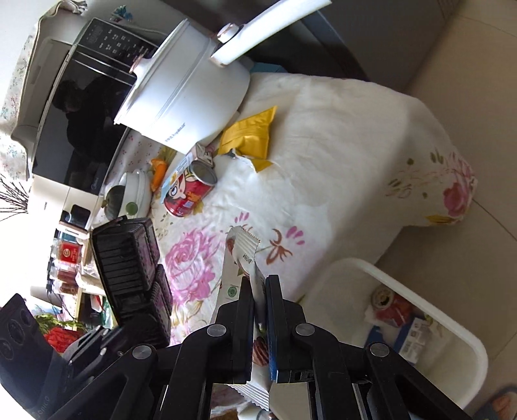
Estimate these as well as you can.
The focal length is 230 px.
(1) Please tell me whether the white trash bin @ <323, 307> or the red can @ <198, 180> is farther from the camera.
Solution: red can
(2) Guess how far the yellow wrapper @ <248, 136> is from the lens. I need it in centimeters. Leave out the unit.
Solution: 29.5
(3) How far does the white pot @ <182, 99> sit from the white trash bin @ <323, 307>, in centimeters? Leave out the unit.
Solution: 35.5
